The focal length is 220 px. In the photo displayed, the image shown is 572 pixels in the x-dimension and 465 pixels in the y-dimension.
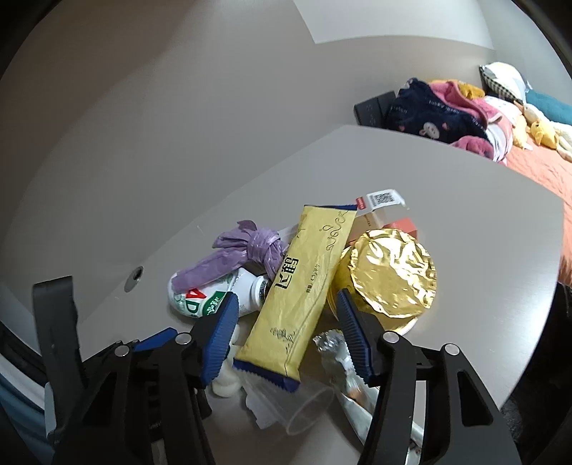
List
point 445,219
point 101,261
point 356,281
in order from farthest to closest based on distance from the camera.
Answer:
point 101,261 → point 445,219 → point 356,281

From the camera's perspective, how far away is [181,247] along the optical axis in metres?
0.363

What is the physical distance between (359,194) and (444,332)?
196mm

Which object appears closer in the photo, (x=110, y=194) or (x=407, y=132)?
(x=110, y=194)

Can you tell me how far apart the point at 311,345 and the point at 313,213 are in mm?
108

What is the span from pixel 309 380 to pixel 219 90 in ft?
1.429

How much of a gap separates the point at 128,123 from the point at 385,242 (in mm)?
414

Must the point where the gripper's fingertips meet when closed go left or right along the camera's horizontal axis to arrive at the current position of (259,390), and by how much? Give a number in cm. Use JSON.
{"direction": "left", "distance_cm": 2.3}

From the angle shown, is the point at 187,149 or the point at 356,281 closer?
the point at 356,281

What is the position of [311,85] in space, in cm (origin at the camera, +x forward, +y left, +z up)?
(38.2, -5.3, 33.1)

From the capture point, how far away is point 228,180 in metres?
0.412

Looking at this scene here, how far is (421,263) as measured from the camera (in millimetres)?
129

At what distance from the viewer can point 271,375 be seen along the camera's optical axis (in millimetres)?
118

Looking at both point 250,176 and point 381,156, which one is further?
point 250,176

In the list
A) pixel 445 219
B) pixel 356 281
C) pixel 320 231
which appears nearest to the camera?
pixel 356 281

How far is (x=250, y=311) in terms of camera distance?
18.1 centimetres

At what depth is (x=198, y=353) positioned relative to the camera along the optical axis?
0.069 meters

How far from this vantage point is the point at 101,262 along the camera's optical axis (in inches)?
13.55

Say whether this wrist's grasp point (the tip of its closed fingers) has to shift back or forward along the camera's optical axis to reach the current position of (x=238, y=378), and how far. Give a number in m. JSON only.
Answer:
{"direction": "forward", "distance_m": 0.022}

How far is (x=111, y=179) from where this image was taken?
292 millimetres

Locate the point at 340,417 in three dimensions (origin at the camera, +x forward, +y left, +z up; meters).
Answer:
(0.113, -0.038, -0.123)

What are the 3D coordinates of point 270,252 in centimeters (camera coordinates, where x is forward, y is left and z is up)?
(18.3, 1.4, -1.0)

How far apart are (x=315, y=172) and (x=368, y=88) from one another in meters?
0.338

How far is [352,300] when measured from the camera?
0.327 ft

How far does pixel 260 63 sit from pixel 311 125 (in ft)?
0.585

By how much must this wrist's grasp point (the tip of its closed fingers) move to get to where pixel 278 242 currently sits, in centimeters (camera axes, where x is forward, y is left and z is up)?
(5.8, 0.8, 3.5)

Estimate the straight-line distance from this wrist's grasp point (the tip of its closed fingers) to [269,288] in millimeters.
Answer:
47
